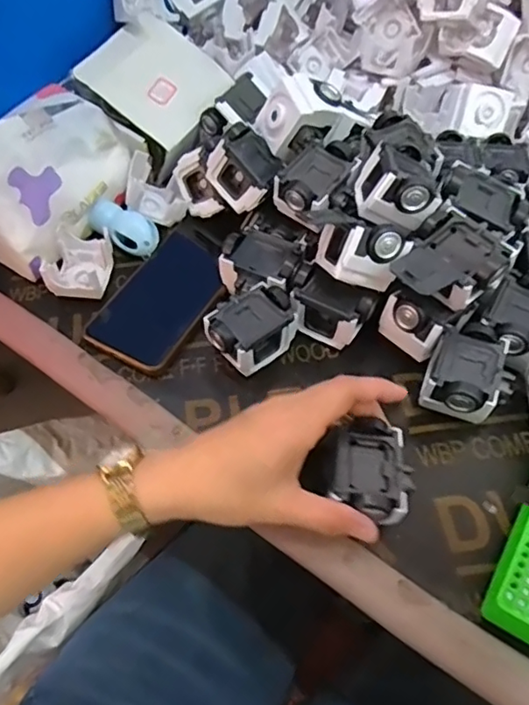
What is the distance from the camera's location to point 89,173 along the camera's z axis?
48.1cm

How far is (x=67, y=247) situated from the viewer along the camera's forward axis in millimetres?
471

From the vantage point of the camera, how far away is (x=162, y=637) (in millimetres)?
465

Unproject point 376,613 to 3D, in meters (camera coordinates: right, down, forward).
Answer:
(0.067, 0.158, 0.335)

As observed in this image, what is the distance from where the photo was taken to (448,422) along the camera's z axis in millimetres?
410

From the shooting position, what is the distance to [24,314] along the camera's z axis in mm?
454

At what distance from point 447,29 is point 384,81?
75 mm

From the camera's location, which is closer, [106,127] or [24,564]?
[24,564]

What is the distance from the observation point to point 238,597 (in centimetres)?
50.6

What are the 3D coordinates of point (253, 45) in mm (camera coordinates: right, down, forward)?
(-13, -302, 572)

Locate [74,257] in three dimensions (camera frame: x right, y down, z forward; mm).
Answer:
(-165, -82, 477)

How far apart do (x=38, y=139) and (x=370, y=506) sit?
371 mm

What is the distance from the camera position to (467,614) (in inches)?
12.99

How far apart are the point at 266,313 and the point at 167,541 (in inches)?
11.28

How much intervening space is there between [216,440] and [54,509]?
100mm

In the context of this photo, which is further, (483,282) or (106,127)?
(106,127)

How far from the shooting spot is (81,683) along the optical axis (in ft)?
1.474

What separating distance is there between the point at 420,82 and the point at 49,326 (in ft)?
1.443

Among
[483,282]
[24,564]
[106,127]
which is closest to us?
[24,564]

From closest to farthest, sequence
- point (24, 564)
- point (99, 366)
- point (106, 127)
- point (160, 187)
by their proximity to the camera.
point (24, 564)
point (99, 366)
point (106, 127)
point (160, 187)

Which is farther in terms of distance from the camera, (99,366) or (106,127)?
(106,127)

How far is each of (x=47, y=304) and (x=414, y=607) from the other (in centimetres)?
35.9

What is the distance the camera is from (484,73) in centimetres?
59.6
